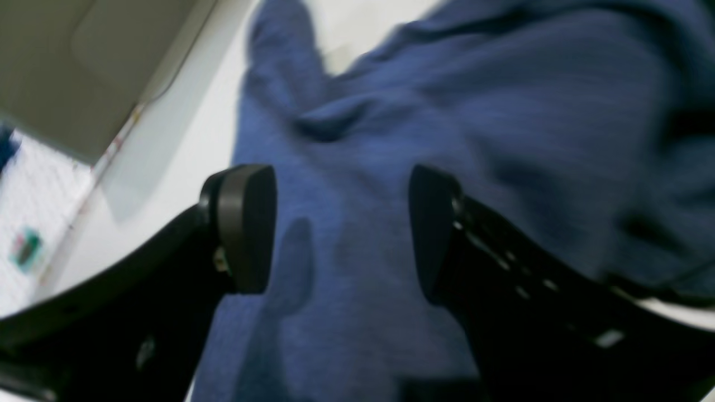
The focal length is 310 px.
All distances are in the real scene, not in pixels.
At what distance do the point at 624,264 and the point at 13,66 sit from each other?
534 millimetres

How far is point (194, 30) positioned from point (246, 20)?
102 millimetres

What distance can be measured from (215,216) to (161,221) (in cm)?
26.2

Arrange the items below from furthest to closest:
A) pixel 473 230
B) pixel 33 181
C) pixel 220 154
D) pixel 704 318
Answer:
pixel 33 181 > pixel 220 154 > pixel 704 318 > pixel 473 230

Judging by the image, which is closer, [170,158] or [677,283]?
[677,283]

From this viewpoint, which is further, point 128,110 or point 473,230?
point 128,110

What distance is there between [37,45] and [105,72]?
0.211 feet

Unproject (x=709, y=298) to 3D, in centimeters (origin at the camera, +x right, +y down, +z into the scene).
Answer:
(14.1, 3.9, 11.9)

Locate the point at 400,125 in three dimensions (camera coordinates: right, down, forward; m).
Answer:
(0.028, -0.046, 0.187)

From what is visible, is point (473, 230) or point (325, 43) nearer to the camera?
point (473, 230)

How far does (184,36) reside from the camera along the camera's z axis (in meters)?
0.433

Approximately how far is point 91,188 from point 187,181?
0.184m

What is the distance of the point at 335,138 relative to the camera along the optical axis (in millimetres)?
202

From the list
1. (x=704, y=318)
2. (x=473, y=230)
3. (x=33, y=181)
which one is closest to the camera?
(x=473, y=230)

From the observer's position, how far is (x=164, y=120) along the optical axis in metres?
0.367

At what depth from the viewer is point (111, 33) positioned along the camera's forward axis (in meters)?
0.381

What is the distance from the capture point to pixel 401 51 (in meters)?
0.226

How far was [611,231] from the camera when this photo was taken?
0.134m

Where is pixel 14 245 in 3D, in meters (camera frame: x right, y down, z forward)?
(-0.467, 0.061, 0.411)

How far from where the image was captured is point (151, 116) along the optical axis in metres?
0.385

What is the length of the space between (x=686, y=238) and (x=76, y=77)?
547 millimetres

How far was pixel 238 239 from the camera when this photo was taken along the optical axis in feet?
0.261

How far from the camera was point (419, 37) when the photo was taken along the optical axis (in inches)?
8.71
